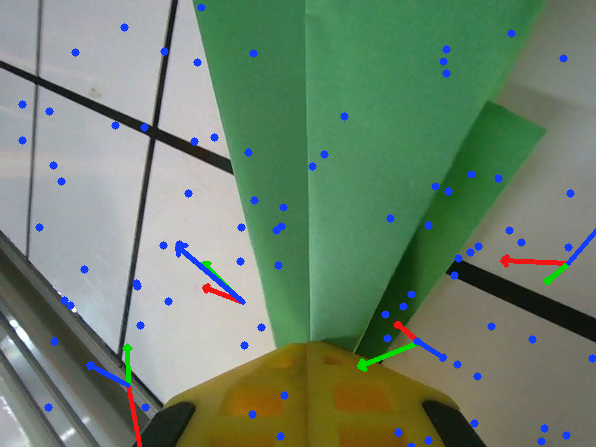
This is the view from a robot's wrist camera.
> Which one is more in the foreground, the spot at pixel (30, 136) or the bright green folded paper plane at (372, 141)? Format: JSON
{"value": "bright green folded paper plane at (372, 141)"}
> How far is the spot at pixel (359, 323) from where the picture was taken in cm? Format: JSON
{"value_cm": 8.3}
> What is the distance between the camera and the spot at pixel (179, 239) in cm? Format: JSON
{"value_cm": 12.7}
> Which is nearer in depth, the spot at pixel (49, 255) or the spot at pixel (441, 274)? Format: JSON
{"value": "spot at pixel (441, 274)"}
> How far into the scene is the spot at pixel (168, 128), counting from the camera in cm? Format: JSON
{"value_cm": 12.5}
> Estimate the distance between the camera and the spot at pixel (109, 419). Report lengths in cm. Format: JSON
{"value_cm": 16.8}
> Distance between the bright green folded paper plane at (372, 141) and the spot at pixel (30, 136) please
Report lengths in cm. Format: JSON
{"value_cm": 19.6}
